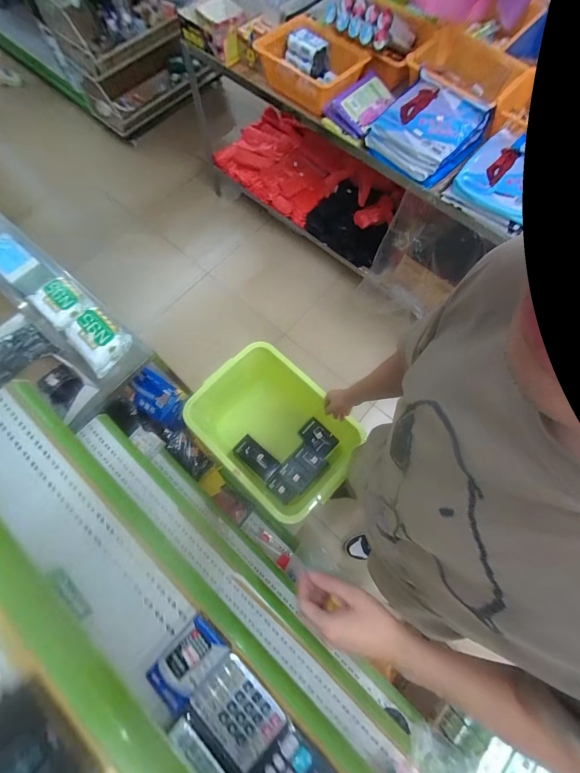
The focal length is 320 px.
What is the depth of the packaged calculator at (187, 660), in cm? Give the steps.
Edge pixels: (217, 629), (159, 698)
Physical size ≈ 12.6 cm
Size in pixels = √((217 - 159)² + (698 - 629)²) = 90 px
Distance from the camera = focal length × physical size / size in pixels = 320 × 12.6 / 90 = 44.8 cm
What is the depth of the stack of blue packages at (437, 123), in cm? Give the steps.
Edge pixels: (390, 105), (472, 153)
Physical size ≈ 32.3 cm
Size in pixels = √((472 - 390)² + (153 - 105)²) = 95 px
Distance from the camera = focal length × physical size / size in pixels = 320 × 32.3 / 95 = 108.8 cm
